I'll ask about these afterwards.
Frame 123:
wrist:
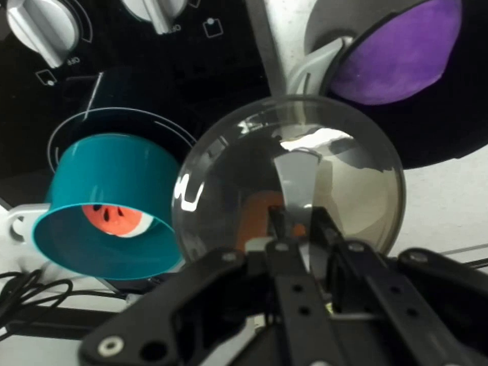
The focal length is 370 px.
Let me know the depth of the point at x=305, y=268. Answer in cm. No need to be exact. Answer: 11 cm.
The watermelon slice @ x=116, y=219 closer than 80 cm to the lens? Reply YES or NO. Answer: YES.
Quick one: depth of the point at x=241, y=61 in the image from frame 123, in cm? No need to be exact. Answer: 26 cm.
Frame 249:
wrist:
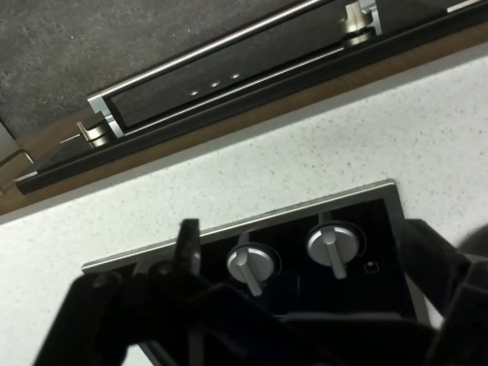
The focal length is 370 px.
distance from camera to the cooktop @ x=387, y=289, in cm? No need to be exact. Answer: 35 cm.
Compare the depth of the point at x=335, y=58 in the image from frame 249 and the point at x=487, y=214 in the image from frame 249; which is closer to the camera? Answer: The point at x=487, y=214 in the image from frame 249.
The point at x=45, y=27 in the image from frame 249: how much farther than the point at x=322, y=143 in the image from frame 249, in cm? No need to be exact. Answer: 86 cm.
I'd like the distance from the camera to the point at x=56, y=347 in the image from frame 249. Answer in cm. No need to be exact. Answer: 8 cm.
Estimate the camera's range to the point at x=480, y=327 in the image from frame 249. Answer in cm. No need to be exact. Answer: 9 cm.
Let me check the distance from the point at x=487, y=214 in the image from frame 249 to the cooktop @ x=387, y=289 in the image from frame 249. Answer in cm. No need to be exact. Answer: 10 cm.
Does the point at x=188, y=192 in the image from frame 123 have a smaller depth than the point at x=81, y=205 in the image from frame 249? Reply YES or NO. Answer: YES.
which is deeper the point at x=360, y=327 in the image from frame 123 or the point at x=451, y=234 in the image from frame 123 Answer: The point at x=451, y=234 in the image from frame 123.
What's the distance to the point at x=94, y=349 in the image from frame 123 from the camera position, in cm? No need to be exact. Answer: 8 cm.
